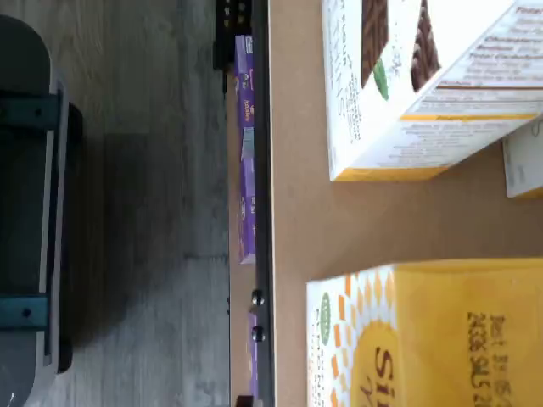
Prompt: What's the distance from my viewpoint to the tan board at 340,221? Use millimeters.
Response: From the viewpoint of this photo, the tan board at 340,221 is 256 millimeters away.

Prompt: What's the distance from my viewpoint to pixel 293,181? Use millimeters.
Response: From the viewpoint of this photo, pixel 293,181 is 256 millimeters away.

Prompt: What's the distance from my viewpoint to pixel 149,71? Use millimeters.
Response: From the viewpoint of this photo, pixel 149,71 is 1014 millimeters away.

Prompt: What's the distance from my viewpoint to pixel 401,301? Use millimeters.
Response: From the viewpoint of this photo, pixel 401,301 is 116 millimeters away.

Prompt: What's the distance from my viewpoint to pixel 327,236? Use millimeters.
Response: From the viewpoint of this photo, pixel 327,236 is 254 millimeters away.

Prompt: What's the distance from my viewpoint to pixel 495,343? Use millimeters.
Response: From the viewpoint of this photo, pixel 495,343 is 116 millimeters away.

